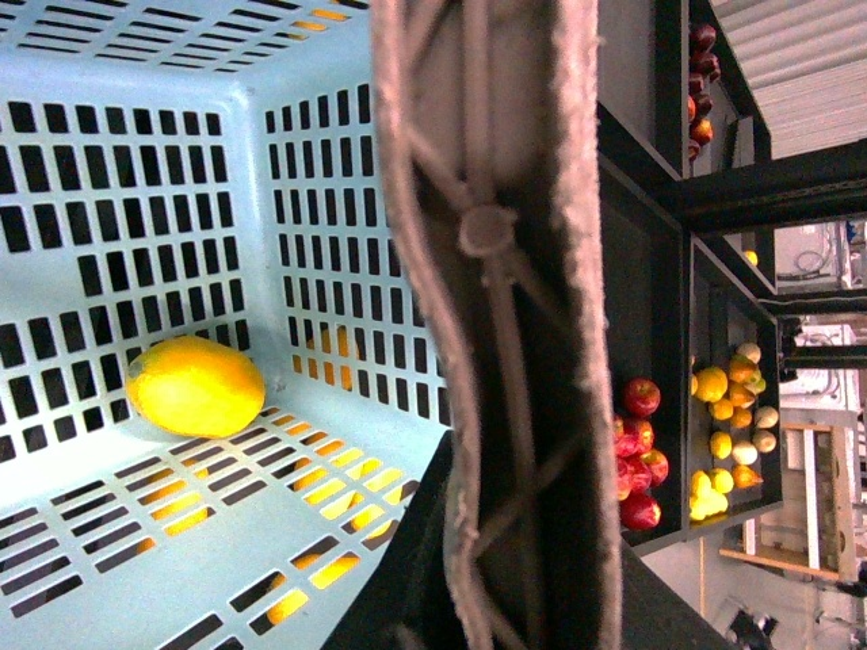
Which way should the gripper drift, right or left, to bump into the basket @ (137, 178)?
left
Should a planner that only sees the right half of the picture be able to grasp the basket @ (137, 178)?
no
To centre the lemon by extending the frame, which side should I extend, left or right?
left
